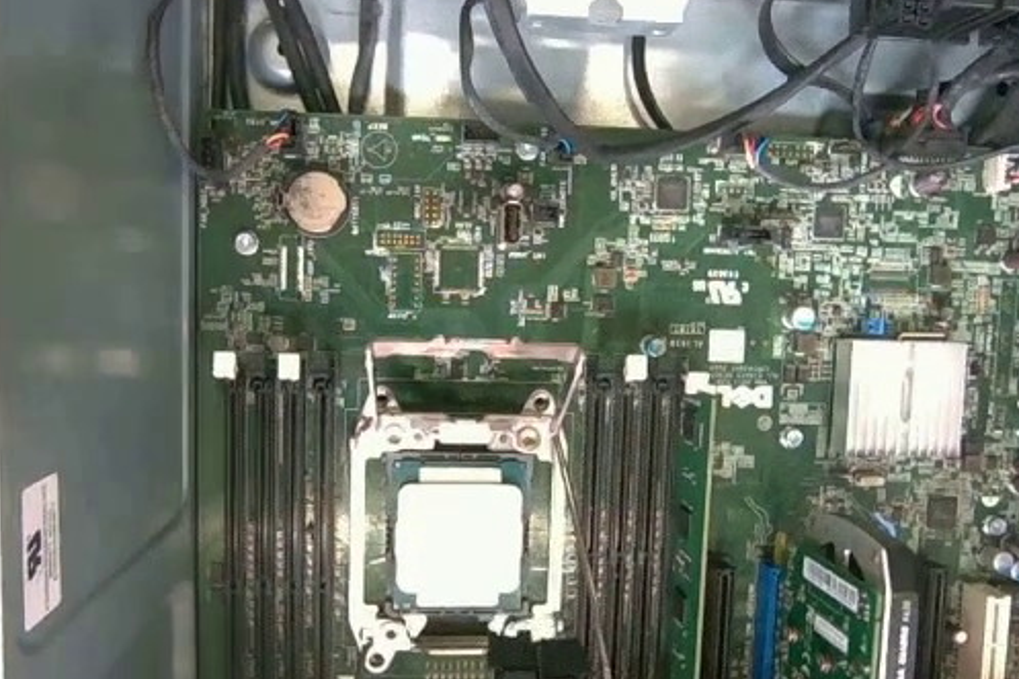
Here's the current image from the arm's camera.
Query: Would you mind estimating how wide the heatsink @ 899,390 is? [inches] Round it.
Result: I'd put it at 2 in.
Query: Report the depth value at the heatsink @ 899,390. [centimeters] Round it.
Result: That's 29 cm.
